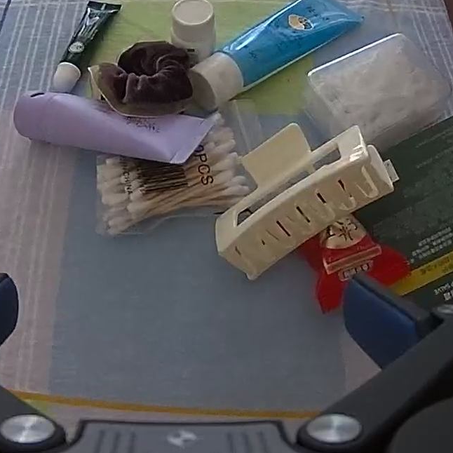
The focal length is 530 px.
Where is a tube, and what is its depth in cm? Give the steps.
Pixel: (303, 26)
Opposite edges: (257, 23), (283, 67)
Size in the image = √((283 - 257)² + (67 - 23)²) = 51 px
Real size ≈ 3.3 cm
Distance = focal length · real size / size in the image = 530 · 3.3 / 51 = 34.3 cm
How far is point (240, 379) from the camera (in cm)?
23.8
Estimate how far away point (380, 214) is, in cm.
25.1
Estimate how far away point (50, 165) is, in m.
0.301
